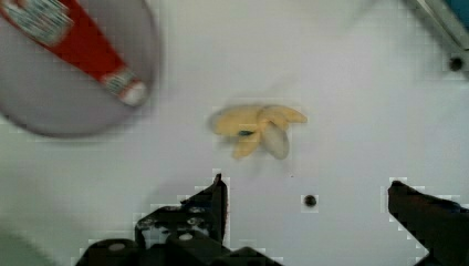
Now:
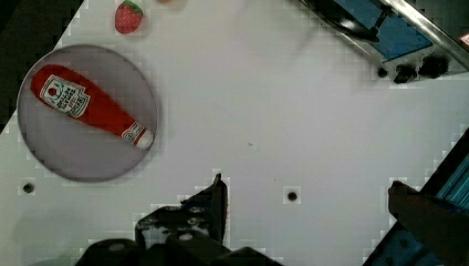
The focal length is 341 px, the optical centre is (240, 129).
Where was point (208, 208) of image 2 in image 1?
on the gripper
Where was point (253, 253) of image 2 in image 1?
on the gripper
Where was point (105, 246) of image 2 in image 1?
on the gripper
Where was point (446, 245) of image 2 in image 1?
on the gripper
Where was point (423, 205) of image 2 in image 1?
on the gripper
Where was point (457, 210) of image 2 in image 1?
on the gripper
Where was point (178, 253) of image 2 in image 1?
on the gripper
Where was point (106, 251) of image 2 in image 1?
on the gripper
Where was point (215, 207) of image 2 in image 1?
on the gripper
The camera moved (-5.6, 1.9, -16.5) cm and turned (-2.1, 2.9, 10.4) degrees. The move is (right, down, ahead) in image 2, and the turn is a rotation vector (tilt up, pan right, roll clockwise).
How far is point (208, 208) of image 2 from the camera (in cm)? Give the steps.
Match in image 1: it moves with the camera, so can't triangulate
Depth: about 12.4 cm
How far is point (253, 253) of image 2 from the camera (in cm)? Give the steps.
Match in image 1: it moves with the camera, so can't triangulate
Depth: about 8.4 cm
